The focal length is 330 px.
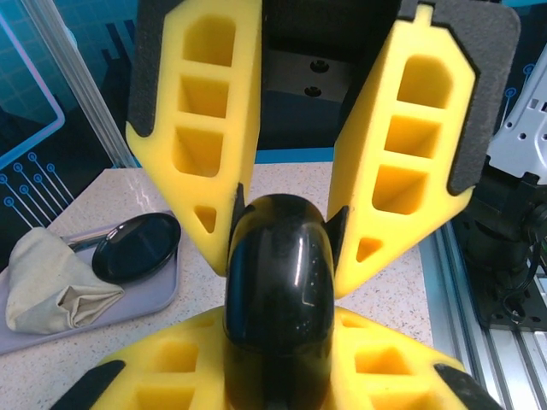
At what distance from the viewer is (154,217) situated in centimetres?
58.9

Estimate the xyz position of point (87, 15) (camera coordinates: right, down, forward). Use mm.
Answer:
(-369, -375, 654)

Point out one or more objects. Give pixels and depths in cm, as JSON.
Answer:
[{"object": "case", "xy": [278, 283], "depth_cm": 5.6}, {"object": "lavender tray", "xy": [157, 293], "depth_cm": 48.4}, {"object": "cloth", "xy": [47, 286], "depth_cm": 50.2}]

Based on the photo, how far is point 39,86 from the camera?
663 millimetres

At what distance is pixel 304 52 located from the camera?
4.33 inches

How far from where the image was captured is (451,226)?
0.49 m

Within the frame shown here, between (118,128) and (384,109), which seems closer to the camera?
(384,109)

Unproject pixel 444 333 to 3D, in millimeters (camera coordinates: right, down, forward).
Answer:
(194, 146, 374)

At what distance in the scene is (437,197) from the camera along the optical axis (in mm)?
72

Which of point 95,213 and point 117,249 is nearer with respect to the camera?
point 117,249

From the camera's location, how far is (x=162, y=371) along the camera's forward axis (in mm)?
72

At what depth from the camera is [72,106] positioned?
0.73 metres

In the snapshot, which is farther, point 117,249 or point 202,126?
point 117,249

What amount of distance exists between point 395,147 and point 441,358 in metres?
0.05

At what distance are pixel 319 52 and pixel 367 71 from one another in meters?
0.03

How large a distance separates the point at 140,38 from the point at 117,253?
0.54 metres

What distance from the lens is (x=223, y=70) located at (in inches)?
2.73

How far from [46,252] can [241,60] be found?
0.61 m
